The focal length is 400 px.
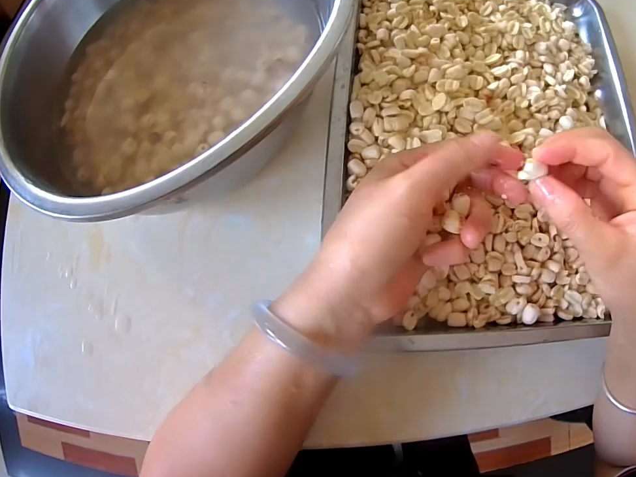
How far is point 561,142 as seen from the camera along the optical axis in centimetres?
17.5

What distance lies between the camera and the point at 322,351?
213 millimetres

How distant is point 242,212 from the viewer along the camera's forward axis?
32.2 centimetres

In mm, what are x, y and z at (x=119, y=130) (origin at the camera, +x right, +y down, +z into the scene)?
(-167, -81, 290)

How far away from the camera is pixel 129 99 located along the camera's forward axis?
0.986 ft

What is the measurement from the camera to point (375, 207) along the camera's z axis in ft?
0.636

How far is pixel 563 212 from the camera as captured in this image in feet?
0.582

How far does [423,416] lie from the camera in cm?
27.9

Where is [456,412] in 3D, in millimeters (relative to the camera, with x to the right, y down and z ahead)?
(99, 136, 277)

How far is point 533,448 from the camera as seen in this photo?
2.886 ft

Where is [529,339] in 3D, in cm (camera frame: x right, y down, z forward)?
(14.9, 7.6, 25.6)

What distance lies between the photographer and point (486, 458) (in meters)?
0.884
